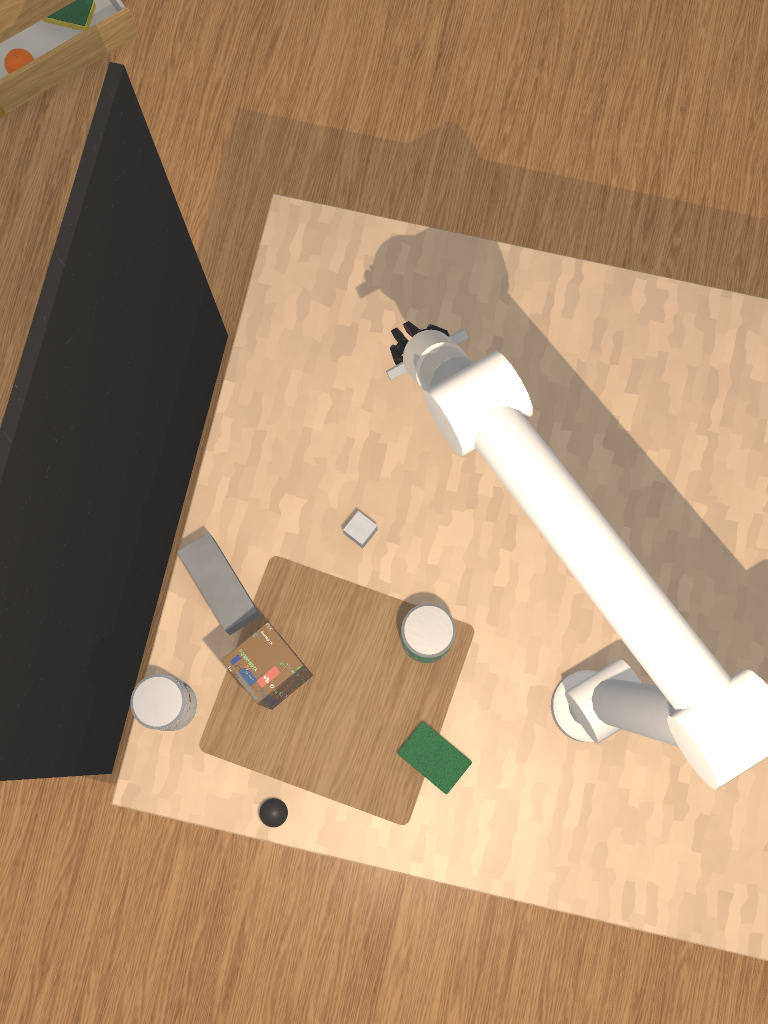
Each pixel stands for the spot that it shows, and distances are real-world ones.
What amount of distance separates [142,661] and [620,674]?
1311 mm

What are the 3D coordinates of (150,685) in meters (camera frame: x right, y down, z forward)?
(-0.314, 0.233, 1.664)

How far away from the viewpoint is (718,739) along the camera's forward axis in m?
1.073

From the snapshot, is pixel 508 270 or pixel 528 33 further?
pixel 528 33

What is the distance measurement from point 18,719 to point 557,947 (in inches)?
48.36

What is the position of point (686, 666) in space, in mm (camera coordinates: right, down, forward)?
(270, 138, 1106)

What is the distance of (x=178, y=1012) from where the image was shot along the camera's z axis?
2.453m

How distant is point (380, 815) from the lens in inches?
68.29

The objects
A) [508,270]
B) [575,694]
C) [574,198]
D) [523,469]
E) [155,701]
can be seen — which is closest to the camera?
[523,469]

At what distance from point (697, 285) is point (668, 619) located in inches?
35.74

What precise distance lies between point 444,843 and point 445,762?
115 millimetres

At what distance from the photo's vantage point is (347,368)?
1864 mm

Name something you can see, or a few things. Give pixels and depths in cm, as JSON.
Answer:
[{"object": "ball", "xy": [273, 812], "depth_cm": 170.0}]

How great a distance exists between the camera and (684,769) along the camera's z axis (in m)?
1.748

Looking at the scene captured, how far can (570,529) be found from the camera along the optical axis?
1.163 meters

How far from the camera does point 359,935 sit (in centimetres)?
247.9

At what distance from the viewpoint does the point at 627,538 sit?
1812 millimetres

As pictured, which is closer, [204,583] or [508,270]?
[204,583]
